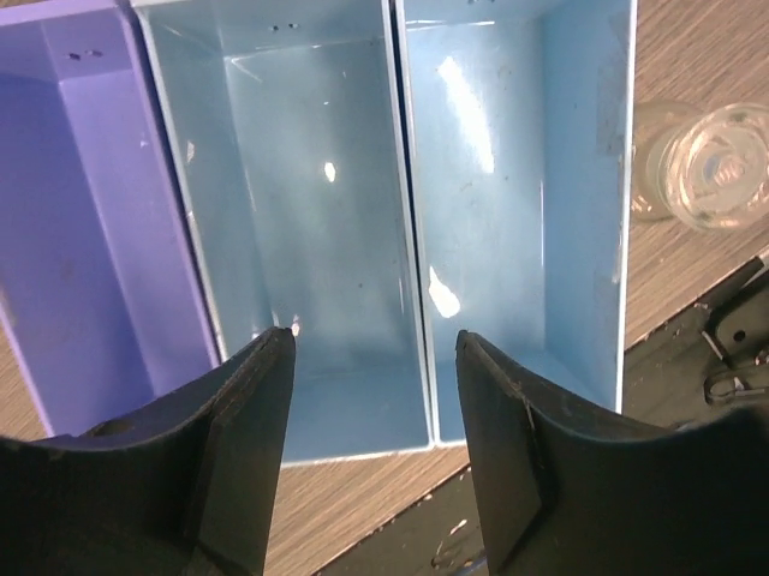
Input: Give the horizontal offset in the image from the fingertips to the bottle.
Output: It comes to 10 centimetres right.
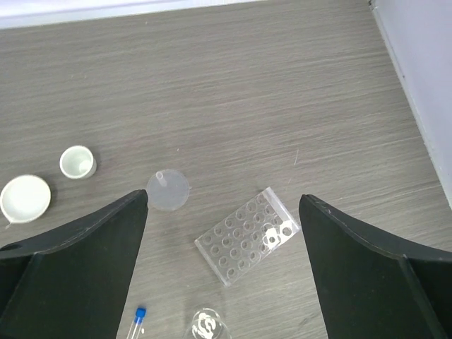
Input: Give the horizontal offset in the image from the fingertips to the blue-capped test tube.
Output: It comes to 12 centimetres left.
